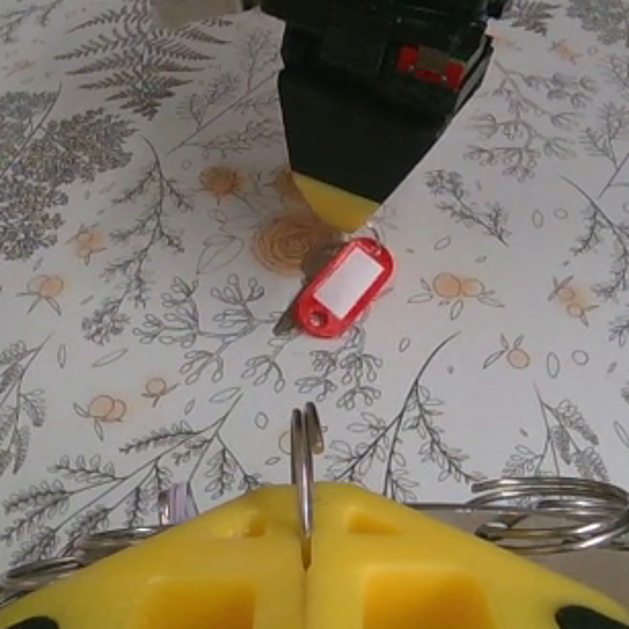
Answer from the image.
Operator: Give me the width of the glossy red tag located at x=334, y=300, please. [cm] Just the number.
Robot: 2.1
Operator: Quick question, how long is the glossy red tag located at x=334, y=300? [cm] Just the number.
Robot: 4.6
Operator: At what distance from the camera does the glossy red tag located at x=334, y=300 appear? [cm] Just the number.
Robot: 30.3
